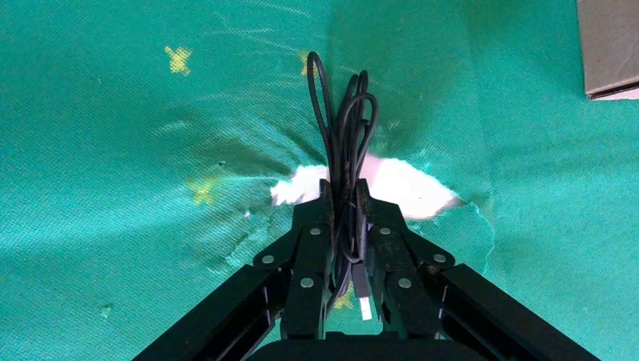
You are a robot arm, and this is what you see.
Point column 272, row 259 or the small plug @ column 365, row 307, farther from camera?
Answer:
Farther: the small plug @ column 365, row 307
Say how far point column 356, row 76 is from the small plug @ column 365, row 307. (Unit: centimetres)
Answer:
Straight line: 12.1 centimetres.
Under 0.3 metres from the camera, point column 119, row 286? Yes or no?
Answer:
yes
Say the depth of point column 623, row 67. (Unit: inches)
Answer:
Estimated at 7.1 inches.
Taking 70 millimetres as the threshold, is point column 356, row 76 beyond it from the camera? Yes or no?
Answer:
yes
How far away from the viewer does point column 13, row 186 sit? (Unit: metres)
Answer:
Roughly 0.152 metres.
